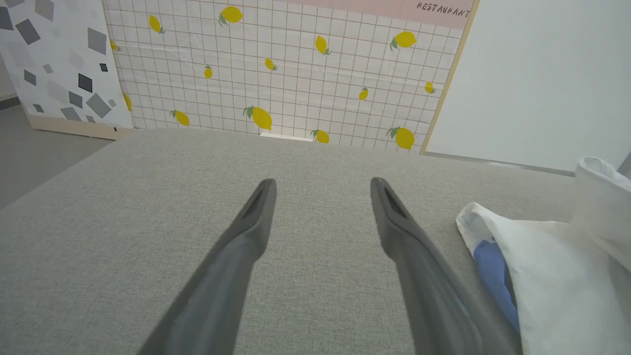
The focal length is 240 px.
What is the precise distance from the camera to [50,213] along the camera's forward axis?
0.895ft

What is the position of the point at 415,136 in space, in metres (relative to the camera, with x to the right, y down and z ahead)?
(0.424, -0.136, 1.008)

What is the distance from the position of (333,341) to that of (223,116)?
988 mm

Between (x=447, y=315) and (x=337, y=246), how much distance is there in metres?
0.215

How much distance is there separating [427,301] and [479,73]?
1259mm

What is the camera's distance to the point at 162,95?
99.1cm

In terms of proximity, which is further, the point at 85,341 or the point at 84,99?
the point at 84,99

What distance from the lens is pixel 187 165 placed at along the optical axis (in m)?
0.381

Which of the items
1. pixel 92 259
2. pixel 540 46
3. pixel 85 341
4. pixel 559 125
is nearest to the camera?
pixel 85 341

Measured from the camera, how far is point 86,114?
1054 millimetres

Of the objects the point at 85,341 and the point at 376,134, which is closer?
the point at 85,341

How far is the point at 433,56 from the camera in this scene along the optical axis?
846mm

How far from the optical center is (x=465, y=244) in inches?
11.33

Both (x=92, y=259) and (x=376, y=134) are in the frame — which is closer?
(x=92, y=259)

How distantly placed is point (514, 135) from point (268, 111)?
118.4cm

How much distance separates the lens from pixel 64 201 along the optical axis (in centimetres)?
29.1

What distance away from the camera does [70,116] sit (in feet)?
3.497

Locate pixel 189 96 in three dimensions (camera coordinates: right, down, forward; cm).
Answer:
(-51.1, -29.8, 98.8)

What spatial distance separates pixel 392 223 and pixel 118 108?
4.319ft

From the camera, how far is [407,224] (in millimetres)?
93

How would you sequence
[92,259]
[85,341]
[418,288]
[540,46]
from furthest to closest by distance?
[540,46] → [92,259] → [85,341] → [418,288]

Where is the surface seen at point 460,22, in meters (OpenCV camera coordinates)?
(0.484, -0.488, 0.784)

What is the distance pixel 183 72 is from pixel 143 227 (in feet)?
2.826
